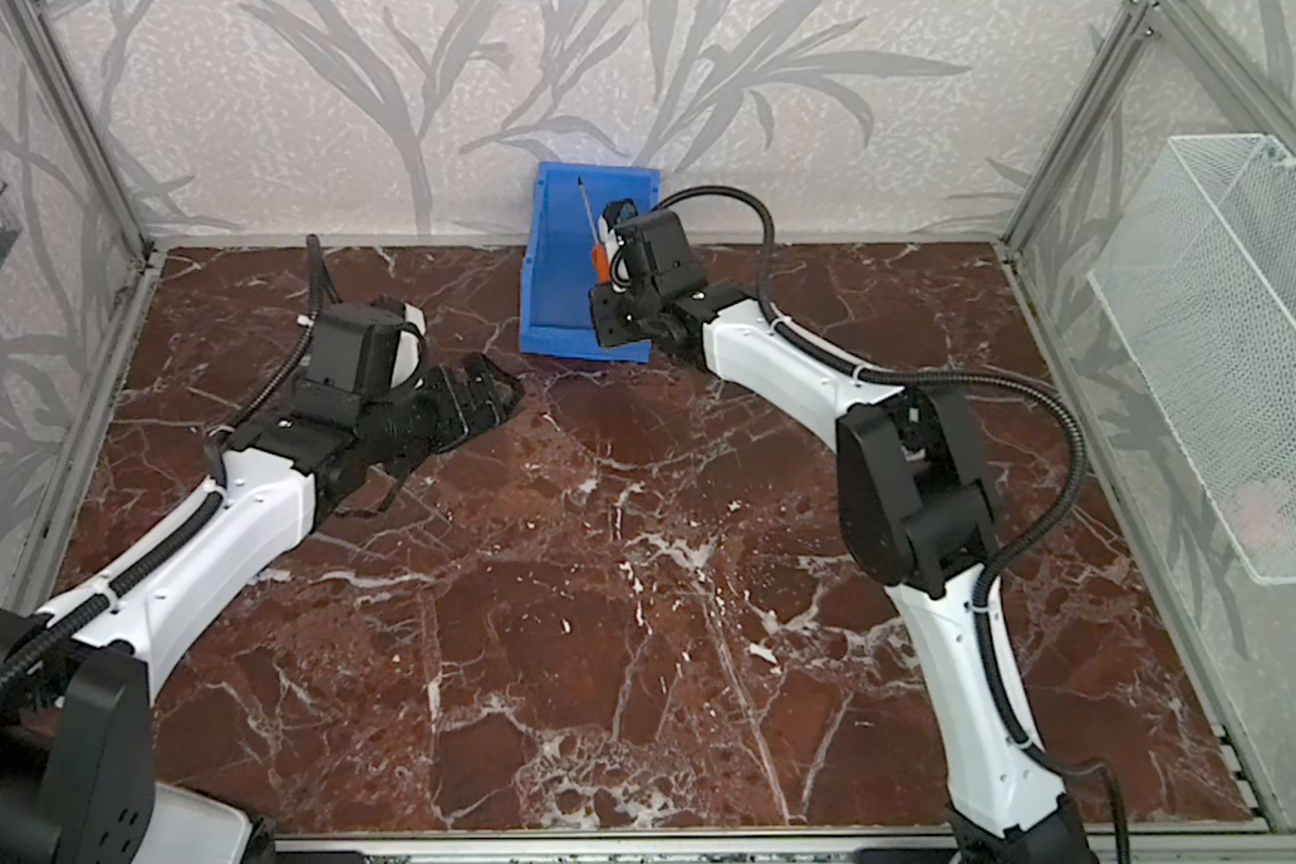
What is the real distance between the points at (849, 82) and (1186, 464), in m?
0.54
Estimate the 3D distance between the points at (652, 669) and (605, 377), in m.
0.34
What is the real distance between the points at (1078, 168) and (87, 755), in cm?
120.0
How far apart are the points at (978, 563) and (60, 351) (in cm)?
99.4
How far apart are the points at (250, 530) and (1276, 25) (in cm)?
98.9
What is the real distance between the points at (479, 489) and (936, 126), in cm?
72.2
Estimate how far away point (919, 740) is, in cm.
83.9
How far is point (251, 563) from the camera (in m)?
0.56
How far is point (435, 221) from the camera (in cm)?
125.8
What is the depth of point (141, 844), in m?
0.47
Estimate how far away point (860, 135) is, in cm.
116.5
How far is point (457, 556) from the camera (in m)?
0.96
